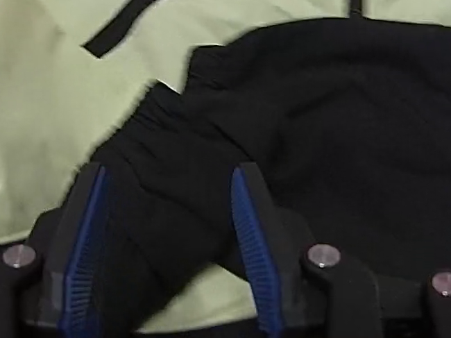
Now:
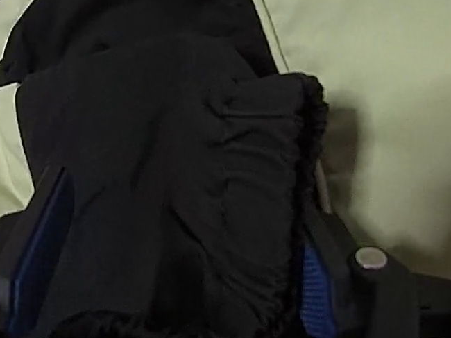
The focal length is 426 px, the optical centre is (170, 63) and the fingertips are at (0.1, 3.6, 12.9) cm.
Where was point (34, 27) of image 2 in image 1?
[274, 41]
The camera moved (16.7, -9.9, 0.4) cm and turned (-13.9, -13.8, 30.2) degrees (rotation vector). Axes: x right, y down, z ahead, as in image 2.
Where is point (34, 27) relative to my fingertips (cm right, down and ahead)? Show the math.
Match in image 1: (274, 41)
Lens distortion: small
Corrected for the turn = (274, 41) rotated by (13.9, 13.8, -30.2) degrees = (338, -156)
Shift in x = 338 - 34 = 304 px
Pixels from centre = 338 - 170 = 168 px
Depth = (focal length * move right - pixels from centre * move ahead) / shift = (426 * 16.7 - 168 * 0.4) / 304 = (7114.2 - 67.2) / 304 = 7047 / 304 = 23.2 cm
Right of the camera ≈ -7.7 cm
Down from the camera ≈ -2.1 cm
Offset = (right, down, depth) - fingertips = (-7.7, -2.1, 23.2) - (0.1, 3.6, 12.9) = (-7.8, -5.7, 10.3) cm
Between the fingers? no
